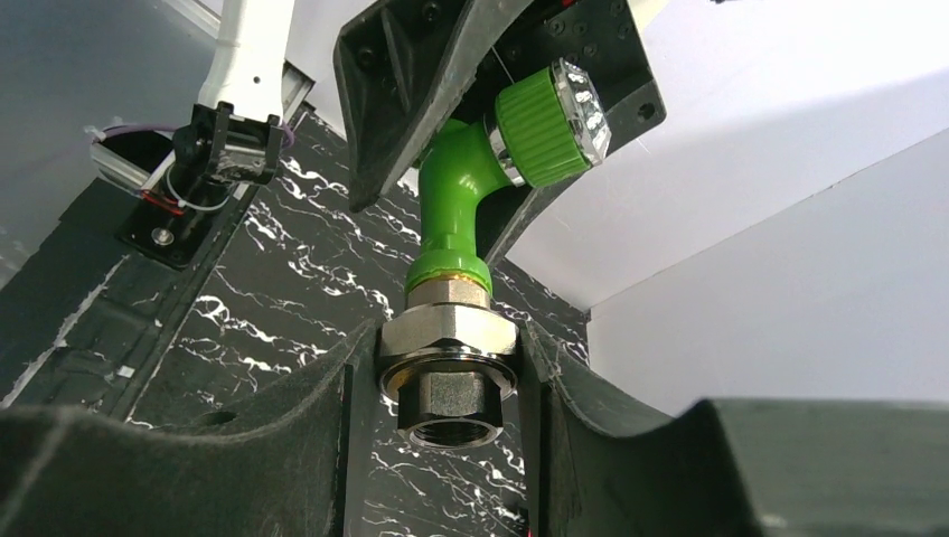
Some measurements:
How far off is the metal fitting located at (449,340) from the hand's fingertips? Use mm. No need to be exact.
About 29 millimeters straight-line.
